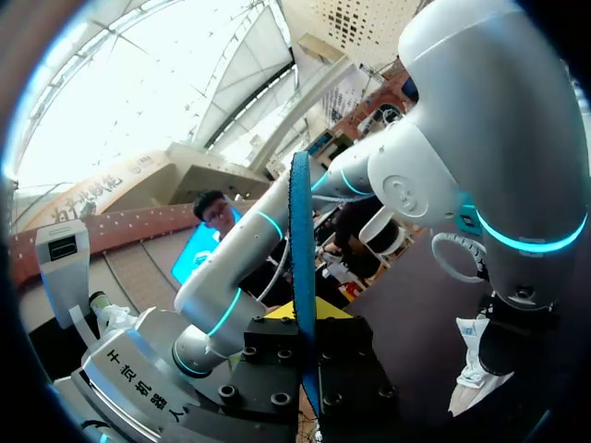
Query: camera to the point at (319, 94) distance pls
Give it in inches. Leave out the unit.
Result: 232.6
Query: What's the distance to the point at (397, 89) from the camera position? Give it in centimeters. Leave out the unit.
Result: 471.3
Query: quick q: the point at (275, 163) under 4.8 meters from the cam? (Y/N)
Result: N
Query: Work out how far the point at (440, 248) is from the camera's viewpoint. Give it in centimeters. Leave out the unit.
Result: 64.7
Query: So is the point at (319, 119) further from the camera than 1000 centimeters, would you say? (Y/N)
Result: N
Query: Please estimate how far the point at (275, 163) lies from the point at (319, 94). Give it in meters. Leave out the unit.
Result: 3.281
